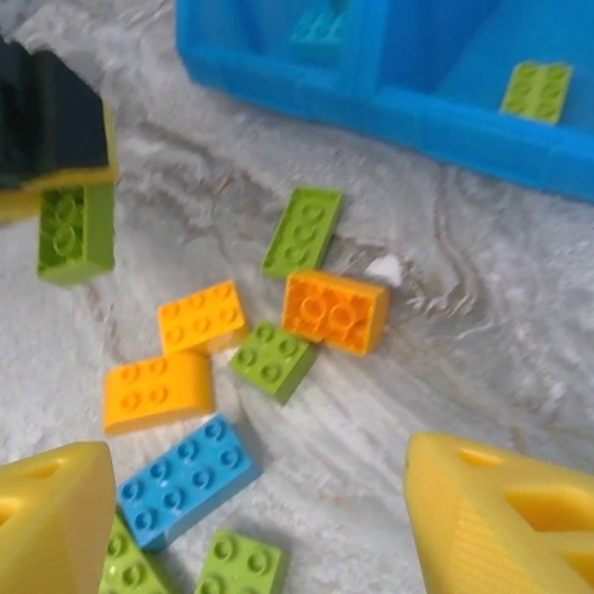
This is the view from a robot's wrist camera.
gripper to the orange brick located at [203, 323]: go left or go right? Return JSON. Answer: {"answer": "left"}
How far does the blue brick located at [211, 465] sit to either side of the jaws? Measure in inches. Return JSON. Positive means right. Answer: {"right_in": -0.8}
Determine if the orange lego located at [337, 310] is positioned left of the end effector. Return JSON. Answer: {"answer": false}
In 3D, how far are the fingertips from the lime green lego located at [539, 85]? Measure in inches. Return JSON. Answer: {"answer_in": 12.6}
What's the image-vertical offset of the blue brick located at [211, 465] from the gripper's line in the wrist camera? Measure in inches. Return JSON. Count down as positive. Answer: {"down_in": 5.2}
From the fingertips, how far forward (along the gripper axis) is the orange lego located at [337, 310]? Measure in inches. Return JSON. Answer: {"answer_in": 6.8}
